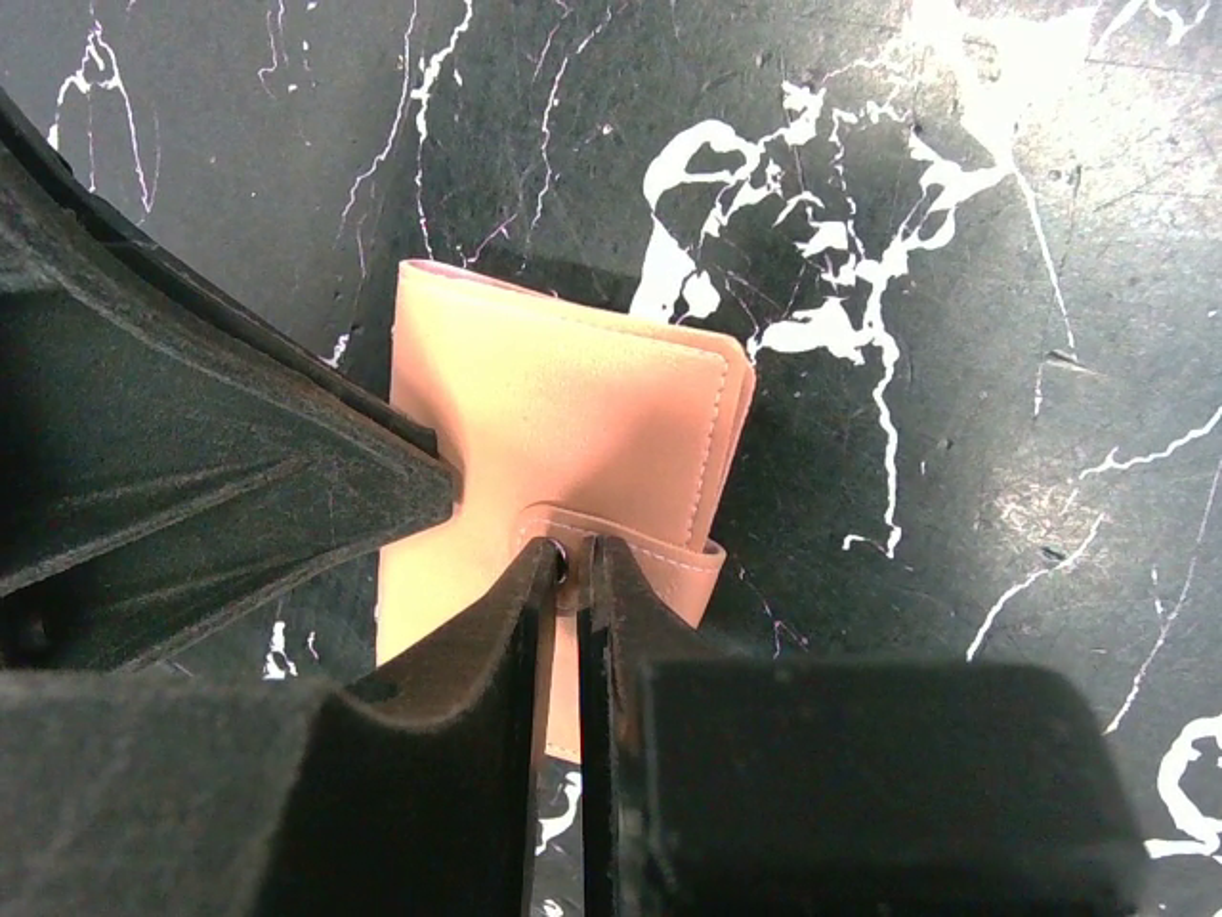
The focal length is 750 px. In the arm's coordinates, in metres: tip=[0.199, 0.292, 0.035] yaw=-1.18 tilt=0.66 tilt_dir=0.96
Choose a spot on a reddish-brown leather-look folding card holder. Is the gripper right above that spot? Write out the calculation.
Reddish-brown leather-look folding card holder: at (583, 421)
Where the gripper would land: (580, 541)
Offset right in the image ≈ 0.001 m
Offset up in the image ≈ 0.026 m
Image right, in the arm's axes = (cos(yaw), sin(yaw)) = (cos(-1.18), sin(-1.18)) = (0.381, -0.925)
Image up, in the arm's axes = (-sin(yaw), cos(yaw)) = (0.925, 0.381)
Move = offset right · image right + offset up · image up = 0.001 · (0.381, -0.925) + 0.026 · (0.925, 0.381) = (0.024, 0.009) m
Target = tip + move = (0.199, 0.292) + (0.024, 0.009) = (0.223, 0.301) m
Length of the move = √(0.024² + 0.009²) = 0.026 m
Lined up (within 0.02 m)? 0.026 ≥ 0.02, so no
